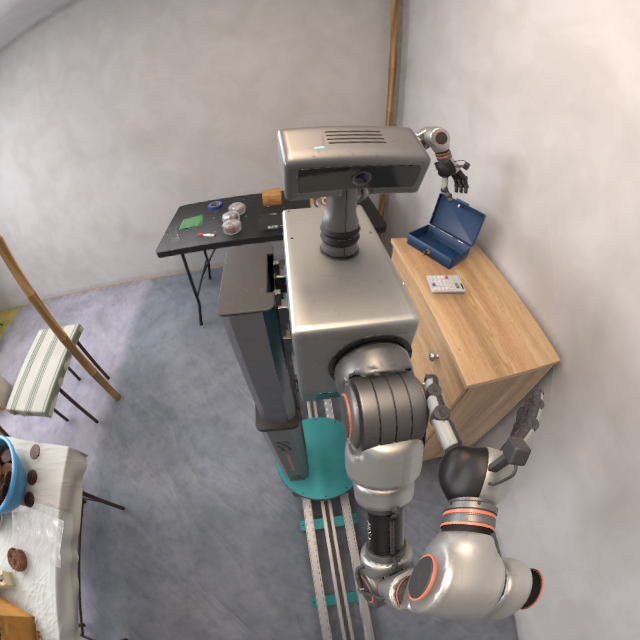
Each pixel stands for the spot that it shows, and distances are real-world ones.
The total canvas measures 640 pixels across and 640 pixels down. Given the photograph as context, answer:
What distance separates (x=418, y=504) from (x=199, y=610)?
1327 millimetres

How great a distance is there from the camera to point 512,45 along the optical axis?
648 millimetres

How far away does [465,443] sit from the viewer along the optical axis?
1.424 metres

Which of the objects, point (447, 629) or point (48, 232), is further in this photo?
point (48, 232)

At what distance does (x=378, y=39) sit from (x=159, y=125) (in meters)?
1.748

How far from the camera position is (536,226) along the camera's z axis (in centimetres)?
90.1

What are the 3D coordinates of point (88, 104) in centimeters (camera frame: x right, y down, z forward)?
(-179.7, -167.3, 138.2)

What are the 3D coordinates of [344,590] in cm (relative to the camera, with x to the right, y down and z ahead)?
(12.0, 132.1, 103.4)

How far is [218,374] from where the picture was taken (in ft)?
6.414

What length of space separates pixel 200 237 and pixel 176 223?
36.7 centimetres

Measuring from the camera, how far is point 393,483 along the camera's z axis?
1.138 ft

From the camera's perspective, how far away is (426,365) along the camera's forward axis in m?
1.136

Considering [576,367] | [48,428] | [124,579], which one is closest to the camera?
[576,367]

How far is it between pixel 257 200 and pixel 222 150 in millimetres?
519

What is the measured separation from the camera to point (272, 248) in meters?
0.567

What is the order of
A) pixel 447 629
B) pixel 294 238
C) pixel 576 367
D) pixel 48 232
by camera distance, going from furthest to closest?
1. pixel 48 232
2. pixel 447 629
3. pixel 576 367
4. pixel 294 238

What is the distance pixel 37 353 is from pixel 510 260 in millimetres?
2793

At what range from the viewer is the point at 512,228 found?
104.7cm

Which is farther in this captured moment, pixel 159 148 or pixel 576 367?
pixel 159 148

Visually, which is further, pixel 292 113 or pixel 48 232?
pixel 48 232

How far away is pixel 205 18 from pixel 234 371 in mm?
2541

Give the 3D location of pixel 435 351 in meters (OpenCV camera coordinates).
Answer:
(0.427, 0.116, 1.044)

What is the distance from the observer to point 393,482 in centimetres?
34.7
